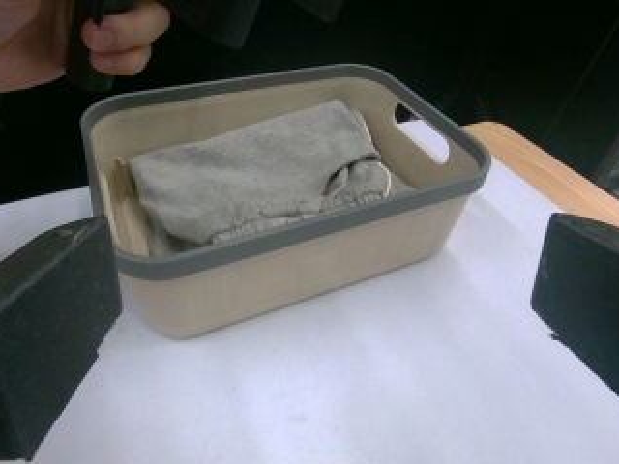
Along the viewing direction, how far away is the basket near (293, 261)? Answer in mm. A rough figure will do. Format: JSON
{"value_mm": 264}

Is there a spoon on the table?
No, there is no spoon on the table.

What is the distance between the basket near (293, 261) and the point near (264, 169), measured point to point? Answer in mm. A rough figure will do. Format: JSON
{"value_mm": 135}

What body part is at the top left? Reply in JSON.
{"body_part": "hand"}

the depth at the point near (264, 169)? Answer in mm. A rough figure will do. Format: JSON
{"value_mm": 372}

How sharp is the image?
Slightly soft and grainy

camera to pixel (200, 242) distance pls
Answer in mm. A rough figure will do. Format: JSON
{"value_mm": 289}

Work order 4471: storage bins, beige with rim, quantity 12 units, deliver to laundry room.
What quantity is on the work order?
The work order lists 12 units.

